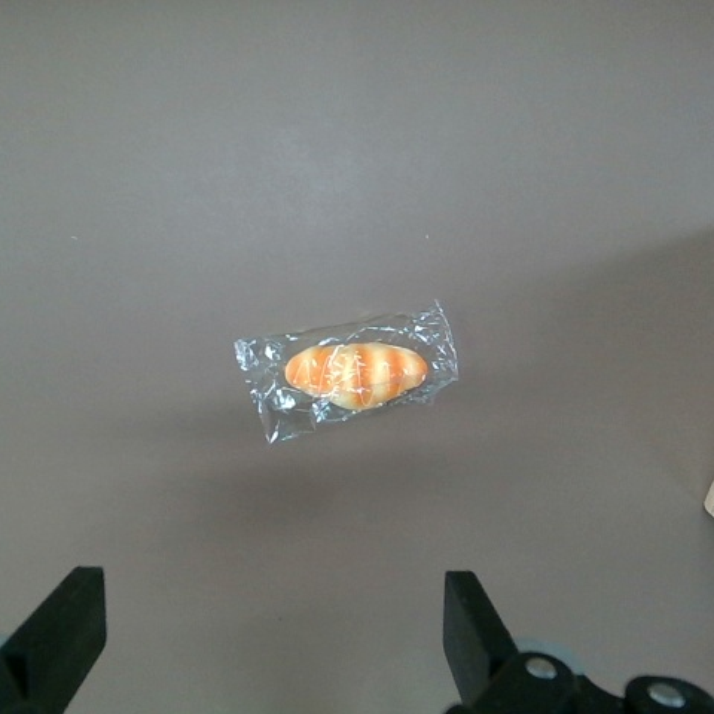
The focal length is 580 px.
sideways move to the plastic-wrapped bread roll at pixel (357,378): 0.053 m to the right
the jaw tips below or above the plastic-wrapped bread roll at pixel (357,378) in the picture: below
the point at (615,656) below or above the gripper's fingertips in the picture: below
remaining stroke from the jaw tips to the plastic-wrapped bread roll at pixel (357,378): 0.350 m
